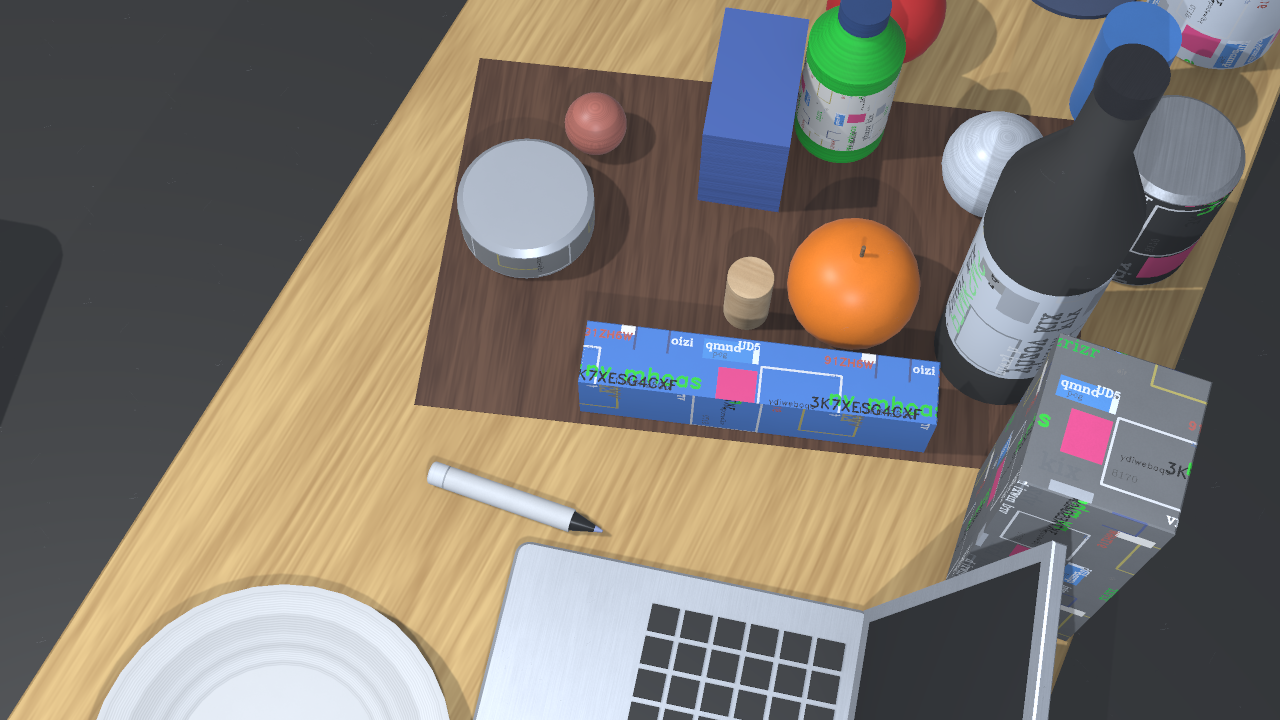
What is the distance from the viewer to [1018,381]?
0.947 meters

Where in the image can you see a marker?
(508,498)

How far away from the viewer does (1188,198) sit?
91.4 cm

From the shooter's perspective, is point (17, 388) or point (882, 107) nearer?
point (882, 107)

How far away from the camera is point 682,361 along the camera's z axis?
93.9 cm

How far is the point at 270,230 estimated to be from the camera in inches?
82.16

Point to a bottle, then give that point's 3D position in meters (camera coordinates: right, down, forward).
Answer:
(1052, 235), at (0.205, -0.062, 0.802)

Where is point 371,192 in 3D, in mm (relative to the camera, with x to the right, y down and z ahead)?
(-173, -108, 1036)

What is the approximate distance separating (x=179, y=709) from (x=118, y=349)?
3.963 ft

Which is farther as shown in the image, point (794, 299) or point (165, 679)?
point (794, 299)

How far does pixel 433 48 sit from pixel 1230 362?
3.685 ft

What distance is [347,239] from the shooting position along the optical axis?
102.3cm

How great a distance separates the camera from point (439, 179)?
3.414ft

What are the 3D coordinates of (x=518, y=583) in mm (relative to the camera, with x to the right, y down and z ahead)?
(-69, 128, 920)

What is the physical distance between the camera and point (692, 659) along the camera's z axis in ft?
2.961

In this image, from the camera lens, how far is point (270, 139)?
7.027 ft

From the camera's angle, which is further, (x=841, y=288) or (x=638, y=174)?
(x=638, y=174)

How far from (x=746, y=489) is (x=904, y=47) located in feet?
0.928

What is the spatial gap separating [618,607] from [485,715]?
95mm
